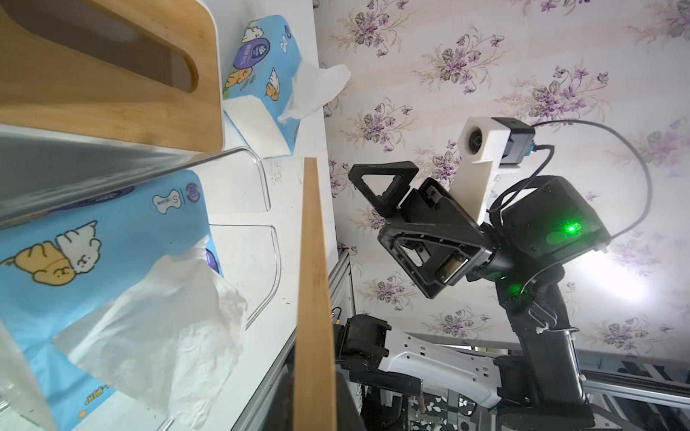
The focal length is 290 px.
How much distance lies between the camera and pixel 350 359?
1.685 ft

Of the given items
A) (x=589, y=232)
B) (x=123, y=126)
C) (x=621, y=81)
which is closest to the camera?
(x=123, y=126)

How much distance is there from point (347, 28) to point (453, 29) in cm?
23.9

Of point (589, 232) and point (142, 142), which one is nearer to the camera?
point (142, 142)

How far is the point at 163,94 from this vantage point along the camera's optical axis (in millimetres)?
193

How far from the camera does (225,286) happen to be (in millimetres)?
195

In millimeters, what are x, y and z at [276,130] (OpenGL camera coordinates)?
(-85, 96, -345)

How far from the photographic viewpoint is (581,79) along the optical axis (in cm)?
65.8

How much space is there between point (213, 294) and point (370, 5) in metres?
0.728

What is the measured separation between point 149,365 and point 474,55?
2.554 feet

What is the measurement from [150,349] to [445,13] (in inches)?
30.63

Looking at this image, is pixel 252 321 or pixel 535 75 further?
pixel 535 75

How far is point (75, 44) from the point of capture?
141mm

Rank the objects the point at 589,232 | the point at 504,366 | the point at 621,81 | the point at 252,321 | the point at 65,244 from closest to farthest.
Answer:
the point at 65,244 < the point at 589,232 < the point at 252,321 < the point at 504,366 < the point at 621,81

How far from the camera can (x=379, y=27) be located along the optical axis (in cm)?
69.6

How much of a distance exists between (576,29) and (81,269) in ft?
2.814

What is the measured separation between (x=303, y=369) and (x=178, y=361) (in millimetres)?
117

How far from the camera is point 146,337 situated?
0.147 metres

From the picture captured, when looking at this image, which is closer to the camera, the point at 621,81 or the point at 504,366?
the point at 504,366

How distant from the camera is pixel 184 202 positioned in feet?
0.651

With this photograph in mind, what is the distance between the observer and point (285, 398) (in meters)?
0.076

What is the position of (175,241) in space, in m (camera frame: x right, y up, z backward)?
(-0.117, -0.017, -0.186)

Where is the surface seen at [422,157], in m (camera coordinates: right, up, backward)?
(0.195, 0.139, -0.768)
